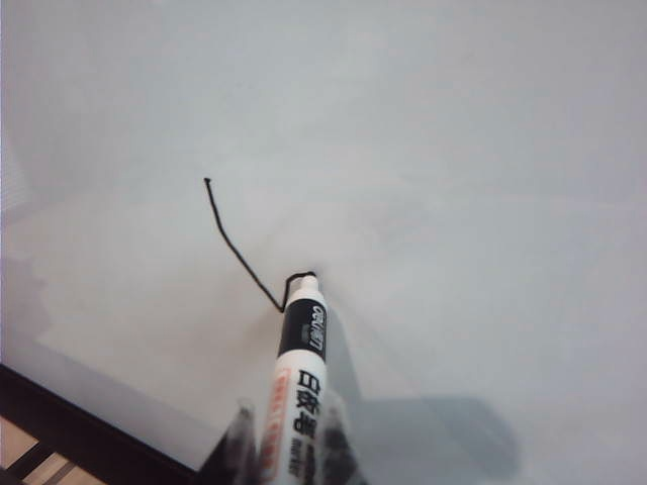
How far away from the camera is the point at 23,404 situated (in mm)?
448

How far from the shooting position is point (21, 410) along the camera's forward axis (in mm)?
445
